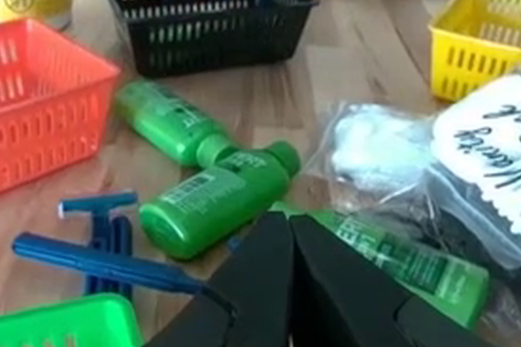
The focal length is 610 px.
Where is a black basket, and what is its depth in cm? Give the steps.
Position in the image: (208, 17)
Opposite edges: (119, 26), (309, 11)
Size in pixels = sqrt((309 - 119)^2 + (26 - 11)^2) = 191 px
Physical size ≈ 14.8 cm
Distance from the camera = focal length * physical size / size in pixels = 610 * 14.8 / 191 = 47.3 cm
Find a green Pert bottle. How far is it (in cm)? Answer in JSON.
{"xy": [450, 281], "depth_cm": 26.1}
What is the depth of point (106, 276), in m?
0.278
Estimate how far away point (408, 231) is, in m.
0.307
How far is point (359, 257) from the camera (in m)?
0.087
